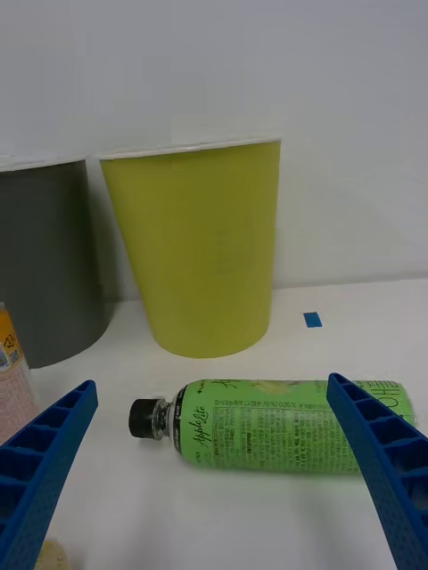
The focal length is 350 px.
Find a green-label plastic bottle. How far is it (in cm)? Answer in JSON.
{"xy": [285, 425], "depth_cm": 23.7}
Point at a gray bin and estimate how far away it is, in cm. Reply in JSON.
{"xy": [45, 259], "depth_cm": 37.9}
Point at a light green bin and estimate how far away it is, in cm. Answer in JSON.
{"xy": [203, 254], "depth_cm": 34.5}
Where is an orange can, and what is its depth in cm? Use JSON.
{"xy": [13, 378], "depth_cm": 27.2}
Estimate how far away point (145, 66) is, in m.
0.422
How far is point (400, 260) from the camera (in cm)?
53.5
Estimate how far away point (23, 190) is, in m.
0.339
